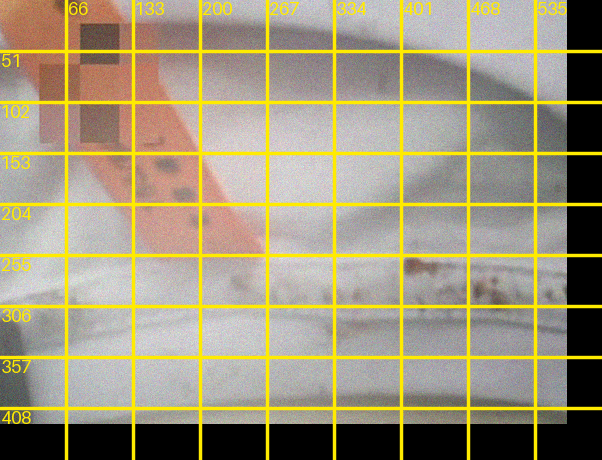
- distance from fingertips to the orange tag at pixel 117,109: 5.4 centimetres
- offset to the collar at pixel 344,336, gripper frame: 0.1 centimetres to the right, 0.6 centimetres up and 0.3 centimetres forward
